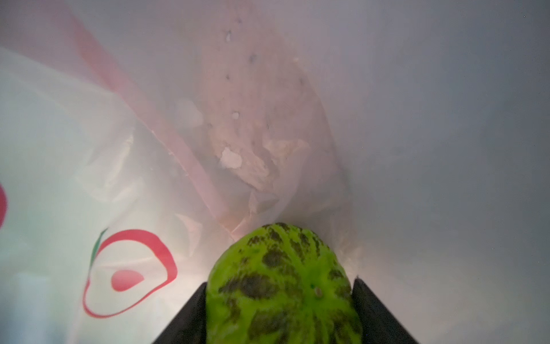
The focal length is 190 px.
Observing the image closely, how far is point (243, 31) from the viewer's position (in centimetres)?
9.2

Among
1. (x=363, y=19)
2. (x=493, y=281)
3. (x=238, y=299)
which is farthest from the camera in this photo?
(x=493, y=281)

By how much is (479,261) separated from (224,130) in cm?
15.6

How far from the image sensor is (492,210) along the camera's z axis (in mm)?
98

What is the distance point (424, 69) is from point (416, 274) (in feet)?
0.350

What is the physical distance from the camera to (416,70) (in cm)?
8.7

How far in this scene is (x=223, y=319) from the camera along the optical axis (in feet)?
0.202

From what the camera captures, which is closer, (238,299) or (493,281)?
(238,299)

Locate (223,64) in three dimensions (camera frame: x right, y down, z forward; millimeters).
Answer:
(-28, -54, 97)

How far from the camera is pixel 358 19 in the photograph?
8.5 centimetres

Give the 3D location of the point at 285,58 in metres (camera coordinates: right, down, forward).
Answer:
(0.003, -0.054, 0.092)

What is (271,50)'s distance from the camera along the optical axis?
0.302 ft

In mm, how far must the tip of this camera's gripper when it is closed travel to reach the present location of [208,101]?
96

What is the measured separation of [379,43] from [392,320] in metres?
0.102

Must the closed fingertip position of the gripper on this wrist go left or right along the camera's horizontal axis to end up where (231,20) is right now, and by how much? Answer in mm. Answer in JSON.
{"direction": "left", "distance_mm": 22}

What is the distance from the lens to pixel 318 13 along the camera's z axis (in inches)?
3.39

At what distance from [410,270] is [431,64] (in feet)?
0.346

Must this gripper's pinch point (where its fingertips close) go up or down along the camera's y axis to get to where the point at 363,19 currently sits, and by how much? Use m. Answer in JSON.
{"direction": "up", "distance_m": 0.116}

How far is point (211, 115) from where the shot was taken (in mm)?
103

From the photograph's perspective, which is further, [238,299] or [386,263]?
[386,263]

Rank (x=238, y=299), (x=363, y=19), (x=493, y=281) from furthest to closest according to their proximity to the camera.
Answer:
1. (x=493, y=281)
2. (x=363, y=19)
3. (x=238, y=299)

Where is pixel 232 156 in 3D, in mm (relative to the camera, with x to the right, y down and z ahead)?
(-26, -11, 107)

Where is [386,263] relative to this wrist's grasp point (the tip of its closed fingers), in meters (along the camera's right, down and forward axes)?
(0.067, -0.001, 0.026)

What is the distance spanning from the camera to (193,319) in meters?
0.065

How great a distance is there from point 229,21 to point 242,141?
0.053 metres
